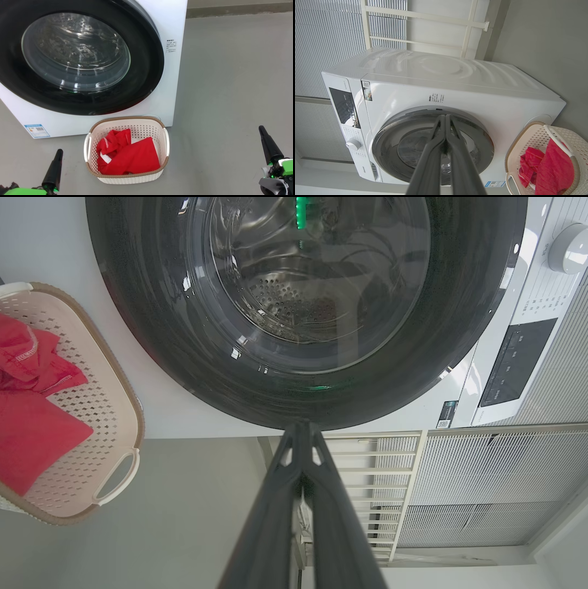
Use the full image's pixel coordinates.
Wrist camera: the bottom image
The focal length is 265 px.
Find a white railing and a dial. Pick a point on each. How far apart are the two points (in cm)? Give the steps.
White railing: at (366, 464), depth ≈ 181.8 cm
Dial: at (573, 241), depth ≈ 30.0 cm
Gap in the image plane ≈ 61.5 cm
Depth gap = 181.8 - 30.0 = 151.8 cm
Total distance = √(gap in the image plane² + depth gap²) = √(61.5² + 151.8²) = 163.8 cm
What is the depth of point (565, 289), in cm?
33.0
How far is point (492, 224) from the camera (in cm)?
26.5
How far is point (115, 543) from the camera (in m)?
0.62
